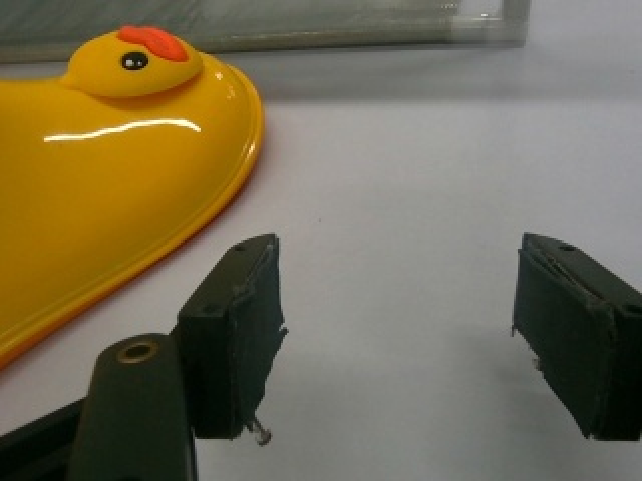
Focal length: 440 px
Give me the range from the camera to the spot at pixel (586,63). roughly 17.4 cm
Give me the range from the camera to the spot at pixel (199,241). roughly 16.9 cm
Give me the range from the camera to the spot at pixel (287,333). roughly 13.8 cm
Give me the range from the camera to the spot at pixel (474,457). roughly 10.6 cm
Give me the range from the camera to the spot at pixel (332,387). roughly 12.5 cm
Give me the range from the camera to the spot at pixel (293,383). roughly 12.8 cm
